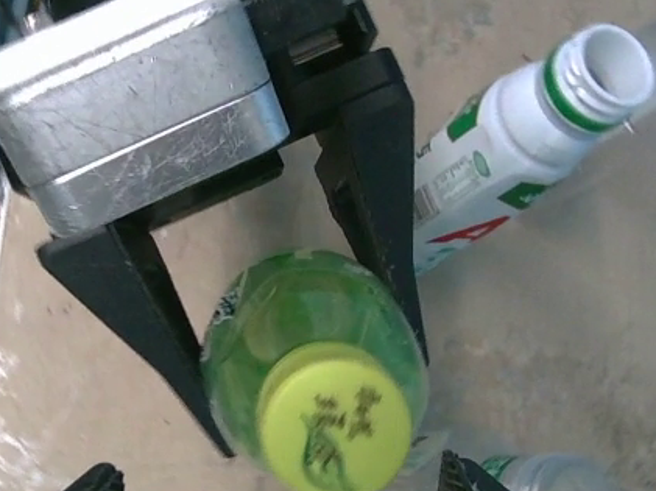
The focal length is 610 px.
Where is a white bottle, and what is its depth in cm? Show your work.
Position in the image: (519, 134)
Opposite edges: (478, 94), (551, 186)
Apparent size = √((551 − 478)² + (186 − 94)²) = 117 px
Actual size ≈ 5.2 cm
Distance from the camera = focal length × actual size ÷ apparent size = 610 × 5.2 ÷ 117 = 27.1 cm
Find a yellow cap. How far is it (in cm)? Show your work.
Position in the image: (332, 410)
Opposite edges: (259, 422), (410, 422)
Apparent size = 410 − 259 = 151 px
Actual size ≈ 2.9 cm
Distance from the camera = focal length × actual size ÷ apparent size = 610 × 2.9 ÷ 151 = 11.7 cm
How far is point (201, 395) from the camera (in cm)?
16.9
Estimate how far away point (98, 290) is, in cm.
15.4
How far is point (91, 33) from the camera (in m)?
0.088
